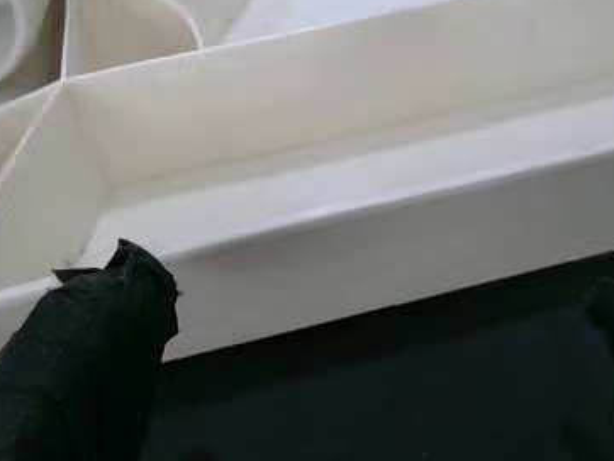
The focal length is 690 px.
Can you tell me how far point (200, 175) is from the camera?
0.185 metres

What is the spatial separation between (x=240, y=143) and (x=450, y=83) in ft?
0.189

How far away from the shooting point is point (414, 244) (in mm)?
128

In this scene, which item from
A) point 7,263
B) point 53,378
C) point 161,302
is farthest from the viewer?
point 7,263

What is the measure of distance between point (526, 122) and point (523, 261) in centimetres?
5.3

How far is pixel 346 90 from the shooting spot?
0.177 m

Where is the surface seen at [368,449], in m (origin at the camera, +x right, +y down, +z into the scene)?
(0.012, 0.043, 0.136)

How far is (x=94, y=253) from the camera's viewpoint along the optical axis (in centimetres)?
17.0

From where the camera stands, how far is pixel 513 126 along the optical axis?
0.590 ft

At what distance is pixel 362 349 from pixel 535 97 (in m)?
0.087

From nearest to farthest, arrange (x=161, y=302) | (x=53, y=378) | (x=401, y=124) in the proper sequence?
(x=53, y=378)
(x=161, y=302)
(x=401, y=124)

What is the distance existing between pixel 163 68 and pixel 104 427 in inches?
4.11

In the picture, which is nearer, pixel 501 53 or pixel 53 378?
pixel 53 378

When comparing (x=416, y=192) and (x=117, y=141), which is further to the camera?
(x=117, y=141)

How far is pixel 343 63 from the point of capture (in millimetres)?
171

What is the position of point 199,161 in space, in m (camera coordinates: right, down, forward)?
(-0.028, -0.018, 0.185)

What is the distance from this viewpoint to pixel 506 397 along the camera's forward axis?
13.9 centimetres

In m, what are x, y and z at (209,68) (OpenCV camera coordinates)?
(-0.023, -0.038, 0.165)

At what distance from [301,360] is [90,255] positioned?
0.059m

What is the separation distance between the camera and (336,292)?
13.5 cm

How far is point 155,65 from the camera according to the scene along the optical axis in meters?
0.162

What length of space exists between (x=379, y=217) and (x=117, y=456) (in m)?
0.057

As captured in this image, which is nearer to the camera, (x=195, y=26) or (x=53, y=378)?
(x=53, y=378)
